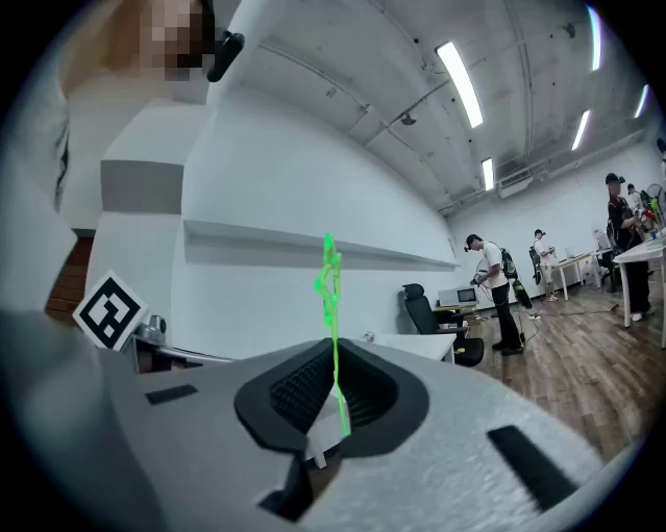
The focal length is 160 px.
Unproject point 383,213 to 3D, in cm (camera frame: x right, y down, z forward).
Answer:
(54.1, -56.5, 161.3)

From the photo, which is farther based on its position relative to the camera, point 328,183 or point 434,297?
point 434,297

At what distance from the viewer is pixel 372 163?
197.8 centimetres

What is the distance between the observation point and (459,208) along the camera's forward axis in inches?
153.79

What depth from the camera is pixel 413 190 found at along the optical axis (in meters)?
2.900

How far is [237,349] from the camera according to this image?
648 millimetres

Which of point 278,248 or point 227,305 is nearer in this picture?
point 227,305

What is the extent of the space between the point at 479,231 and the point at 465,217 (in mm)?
646

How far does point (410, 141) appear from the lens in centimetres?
204.8

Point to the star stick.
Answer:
[330, 282]

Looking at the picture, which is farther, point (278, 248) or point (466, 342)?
point (466, 342)

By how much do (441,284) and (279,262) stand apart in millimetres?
3028

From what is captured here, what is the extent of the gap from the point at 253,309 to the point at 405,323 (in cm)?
148.6

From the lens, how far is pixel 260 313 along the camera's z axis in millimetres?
773

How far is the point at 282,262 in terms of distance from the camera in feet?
3.103

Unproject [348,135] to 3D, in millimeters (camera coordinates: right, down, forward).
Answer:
(211, -1790, 1786)

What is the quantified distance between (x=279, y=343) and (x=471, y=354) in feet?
4.941

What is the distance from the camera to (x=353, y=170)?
1.548m
